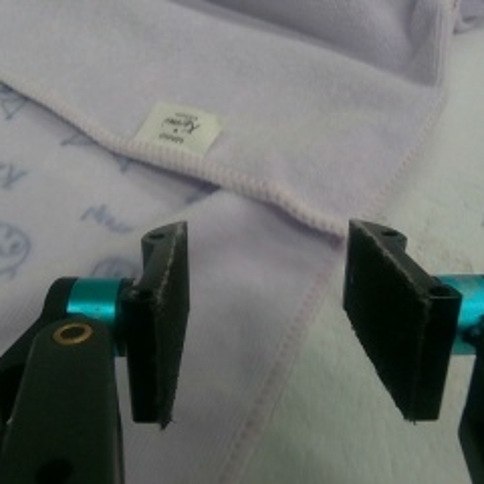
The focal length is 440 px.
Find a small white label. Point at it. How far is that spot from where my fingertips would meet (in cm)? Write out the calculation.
Where the fingertips would meet: pixel (258, 267), depth ≈ 11.2 cm
Small white label: pixel (176, 128), depth ≈ 16.6 cm
Ahead = object depth - fingertip depth = 16.6 - 11.2 = 5.4 cm
Right of the fingertips ≈ -2.7 cm
Down from the fingertips ≈ -4.9 cm
Distance = √(ahead² + right² + down²) = √(5.4² + (-2.7)² + (-4.9)²) = 7.8 cm
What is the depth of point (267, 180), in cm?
14.5
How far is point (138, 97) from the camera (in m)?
0.178
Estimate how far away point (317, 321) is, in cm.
12.9
